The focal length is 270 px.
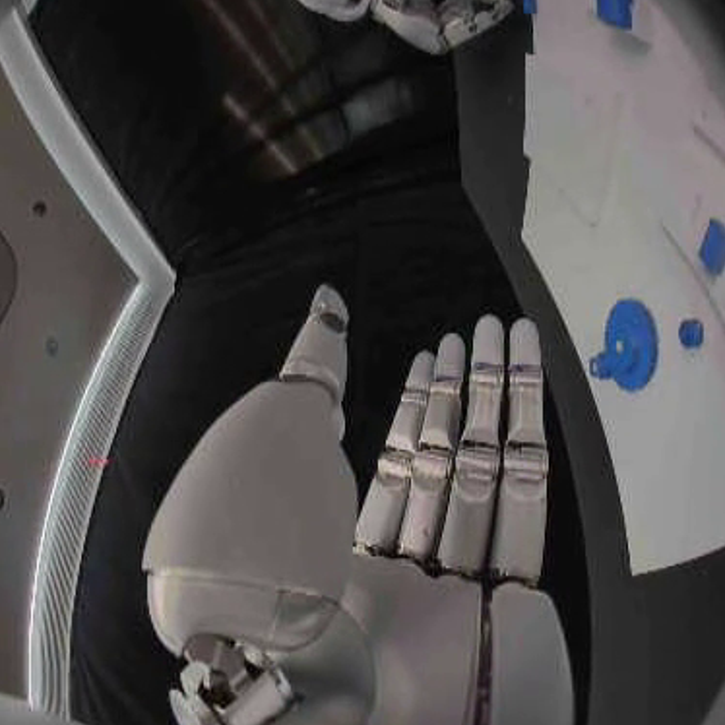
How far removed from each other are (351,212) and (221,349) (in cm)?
76.3

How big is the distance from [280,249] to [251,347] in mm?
481

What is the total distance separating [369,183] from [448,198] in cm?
37.7

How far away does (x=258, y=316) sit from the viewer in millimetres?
993

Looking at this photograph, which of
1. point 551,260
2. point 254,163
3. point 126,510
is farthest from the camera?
point 254,163

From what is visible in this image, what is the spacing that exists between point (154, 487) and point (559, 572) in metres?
1.228

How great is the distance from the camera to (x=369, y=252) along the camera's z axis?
1007mm

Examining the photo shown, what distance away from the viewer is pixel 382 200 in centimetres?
117.2

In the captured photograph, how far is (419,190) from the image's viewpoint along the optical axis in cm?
114.8

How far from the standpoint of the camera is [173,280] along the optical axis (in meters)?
1.381

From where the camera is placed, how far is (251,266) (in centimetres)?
119.7

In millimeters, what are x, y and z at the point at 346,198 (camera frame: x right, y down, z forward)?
(-72, -648, 1220)

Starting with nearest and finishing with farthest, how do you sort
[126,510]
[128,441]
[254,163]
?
[126,510]
[128,441]
[254,163]

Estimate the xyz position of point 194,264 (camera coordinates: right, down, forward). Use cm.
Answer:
(-101.9, -51.4, 139.9)

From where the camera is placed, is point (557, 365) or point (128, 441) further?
point (128, 441)

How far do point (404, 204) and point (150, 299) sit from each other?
1.442 meters

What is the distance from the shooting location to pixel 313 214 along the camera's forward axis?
50.02 inches

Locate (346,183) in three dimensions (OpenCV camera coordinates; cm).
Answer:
(-7.1, -71.2, 120.8)

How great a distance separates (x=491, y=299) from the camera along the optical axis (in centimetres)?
76.6

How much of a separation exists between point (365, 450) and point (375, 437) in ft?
0.120

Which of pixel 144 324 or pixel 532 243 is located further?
pixel 144 324

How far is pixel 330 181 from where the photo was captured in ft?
3.952

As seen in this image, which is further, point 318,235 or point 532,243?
point 318,235
